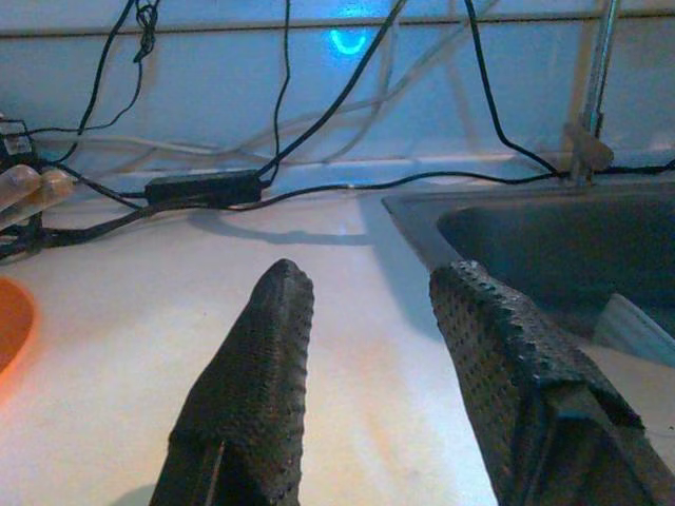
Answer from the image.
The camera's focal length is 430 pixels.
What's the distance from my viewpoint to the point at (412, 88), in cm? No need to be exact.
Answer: Looks like 52 cm.
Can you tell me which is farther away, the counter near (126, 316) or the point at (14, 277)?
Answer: It would be the point at (14, 277).
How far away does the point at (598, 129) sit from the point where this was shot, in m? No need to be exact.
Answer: It's 0.51 m away.
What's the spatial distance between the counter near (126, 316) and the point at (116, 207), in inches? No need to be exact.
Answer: About 11 in, straight-line.
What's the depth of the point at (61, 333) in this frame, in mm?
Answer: Roughly 233 mm.
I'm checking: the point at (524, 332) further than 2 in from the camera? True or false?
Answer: true
